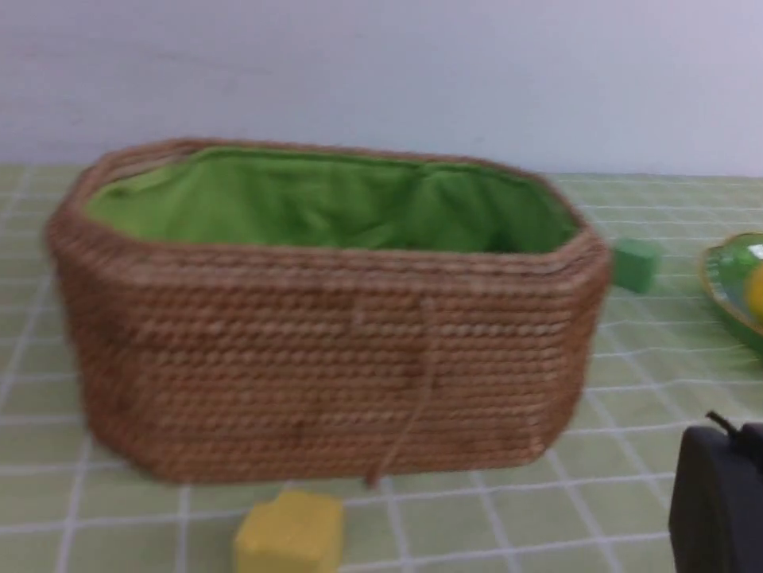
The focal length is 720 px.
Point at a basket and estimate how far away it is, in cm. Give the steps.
Pixel: (287, 360)
Endpoints: (64, 310), (598, 312)
Apparent size = √((598 - 64)² + (312 - 310)²) = 534 px
Real size ≈ 24.1 cm
Depth = focal length × real size / apparent size = 720 × 24.1 / 534 = 32.5 cm
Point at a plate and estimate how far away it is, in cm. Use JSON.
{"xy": [728, 261], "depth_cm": 59.9}
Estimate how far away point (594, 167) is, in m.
0.875
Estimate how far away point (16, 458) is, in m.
0.333
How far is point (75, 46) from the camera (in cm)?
65.6
